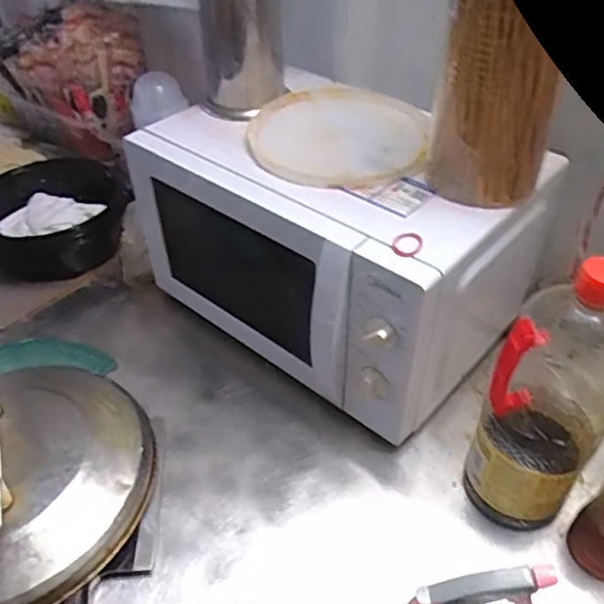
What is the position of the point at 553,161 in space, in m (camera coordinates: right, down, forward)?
(0.270, -0.151, 0.633)

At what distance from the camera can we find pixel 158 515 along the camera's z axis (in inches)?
24.26

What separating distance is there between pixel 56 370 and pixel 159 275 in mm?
195

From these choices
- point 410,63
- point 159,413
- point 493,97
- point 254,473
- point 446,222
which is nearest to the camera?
point 493,97

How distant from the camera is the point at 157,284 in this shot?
2.801ft

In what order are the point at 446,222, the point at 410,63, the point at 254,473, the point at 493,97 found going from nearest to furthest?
the point at 493,97, the point at 446,222, the point at 254,473, the point at 410,63

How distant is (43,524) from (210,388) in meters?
0.25

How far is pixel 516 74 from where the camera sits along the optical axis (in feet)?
1.64

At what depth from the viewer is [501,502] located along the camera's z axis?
0.59 m

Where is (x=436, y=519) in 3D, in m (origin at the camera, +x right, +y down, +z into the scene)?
(0.142, 0.231, 0.626)

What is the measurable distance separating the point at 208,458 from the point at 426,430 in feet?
0.84

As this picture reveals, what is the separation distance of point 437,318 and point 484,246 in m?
0.09

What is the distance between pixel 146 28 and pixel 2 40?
0.33m

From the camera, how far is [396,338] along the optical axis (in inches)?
22.04

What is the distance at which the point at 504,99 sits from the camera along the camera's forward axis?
0.52m

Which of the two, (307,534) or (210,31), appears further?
(210,31)

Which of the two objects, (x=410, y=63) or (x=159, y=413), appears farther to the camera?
(x=410, y=63)

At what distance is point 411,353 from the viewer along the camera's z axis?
0.56 meters

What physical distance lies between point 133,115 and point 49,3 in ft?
1.10

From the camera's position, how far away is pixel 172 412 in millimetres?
722

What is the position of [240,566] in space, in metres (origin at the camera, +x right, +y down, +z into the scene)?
(-0.061, 0.263, 0.586)

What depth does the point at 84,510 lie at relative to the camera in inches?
22.64

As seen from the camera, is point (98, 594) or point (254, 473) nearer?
point (98, 594)
